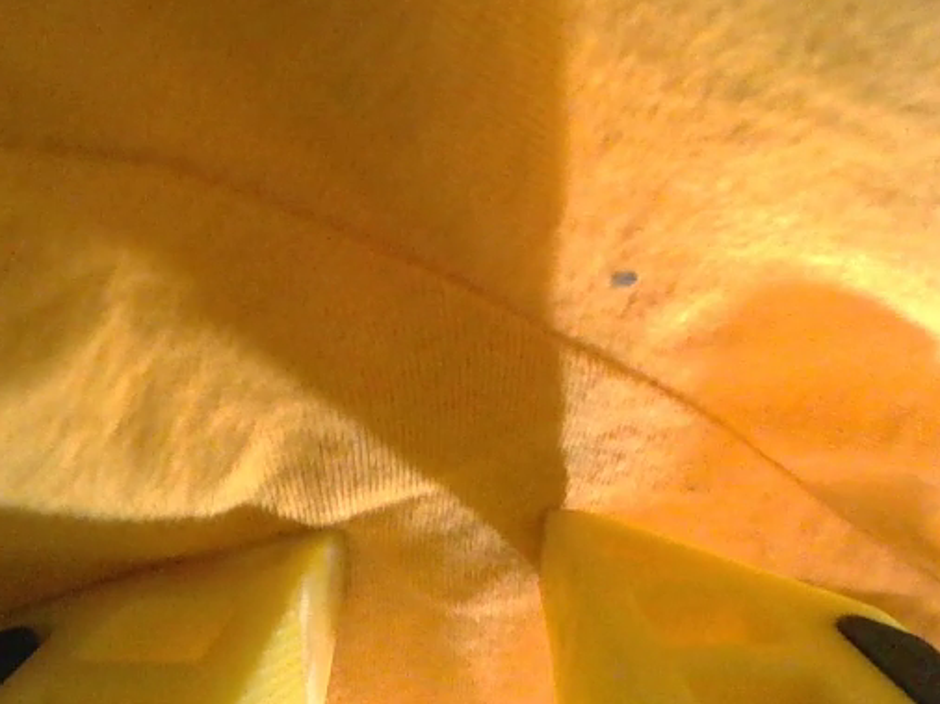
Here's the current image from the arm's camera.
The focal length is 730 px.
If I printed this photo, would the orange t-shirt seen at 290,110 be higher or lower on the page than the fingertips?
Higher
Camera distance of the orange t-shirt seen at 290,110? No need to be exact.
Around 6 centimetres
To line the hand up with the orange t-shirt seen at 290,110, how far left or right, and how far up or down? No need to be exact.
1 centimetre left / 6 centimetres up
